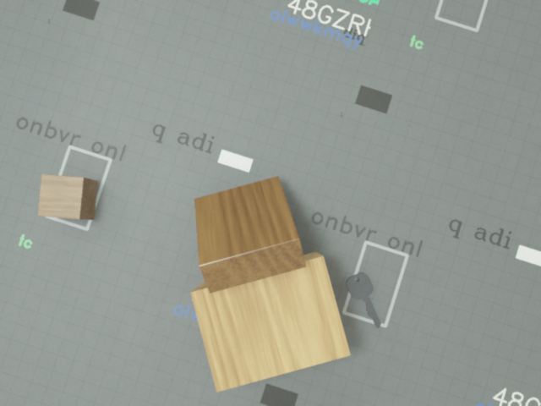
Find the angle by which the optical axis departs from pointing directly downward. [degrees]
2
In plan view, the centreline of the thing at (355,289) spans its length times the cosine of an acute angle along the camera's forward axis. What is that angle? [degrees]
22
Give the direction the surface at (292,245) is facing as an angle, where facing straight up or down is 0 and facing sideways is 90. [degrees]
37
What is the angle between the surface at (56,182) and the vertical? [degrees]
90
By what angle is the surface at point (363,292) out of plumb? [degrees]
89
